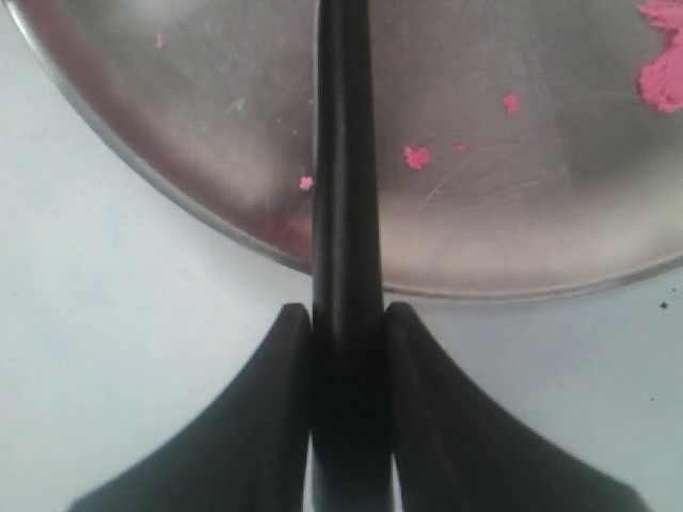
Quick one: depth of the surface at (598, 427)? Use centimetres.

roughly 17 cm

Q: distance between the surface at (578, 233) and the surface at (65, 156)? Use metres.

roughly 0.16 m

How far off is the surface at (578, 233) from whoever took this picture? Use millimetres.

roughly 158 mm

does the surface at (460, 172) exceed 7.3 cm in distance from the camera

yes

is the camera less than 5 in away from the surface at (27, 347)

no

